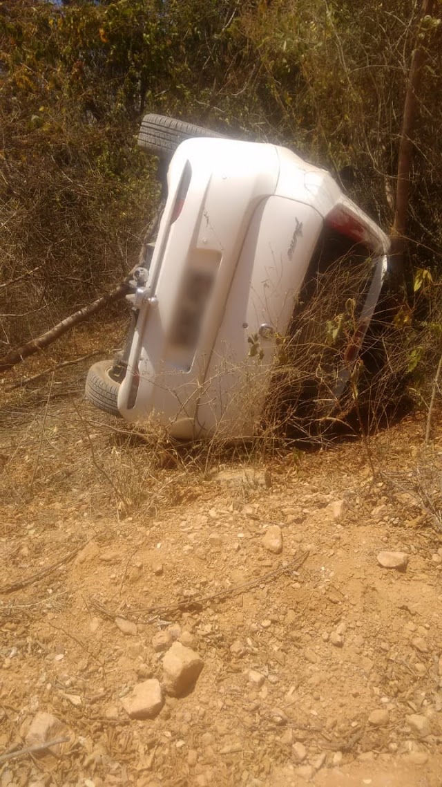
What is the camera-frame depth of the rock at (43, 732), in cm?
209.0
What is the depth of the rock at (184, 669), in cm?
222.5
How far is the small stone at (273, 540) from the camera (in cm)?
277.3
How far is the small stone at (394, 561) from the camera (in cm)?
259.0
